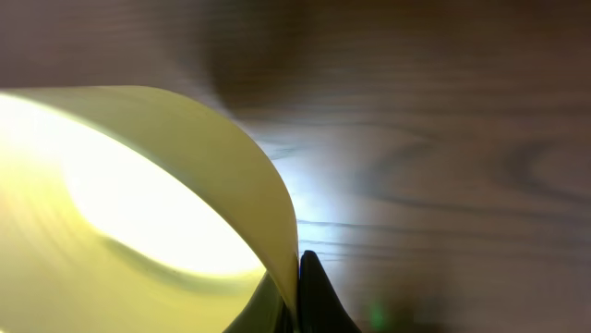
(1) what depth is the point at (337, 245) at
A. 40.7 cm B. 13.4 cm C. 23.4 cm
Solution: C. 23.4 cm
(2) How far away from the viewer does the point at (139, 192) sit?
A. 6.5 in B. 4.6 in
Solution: B. 4.6 in
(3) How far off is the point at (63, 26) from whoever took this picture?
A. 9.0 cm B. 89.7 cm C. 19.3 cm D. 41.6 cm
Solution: C. 19.3 cm
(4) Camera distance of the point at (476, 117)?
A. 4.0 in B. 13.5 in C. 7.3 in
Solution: C. 7.3 in
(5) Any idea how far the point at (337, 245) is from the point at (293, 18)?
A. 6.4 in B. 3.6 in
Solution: A. 6.4 in
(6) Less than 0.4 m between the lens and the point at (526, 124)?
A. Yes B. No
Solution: A. Yes
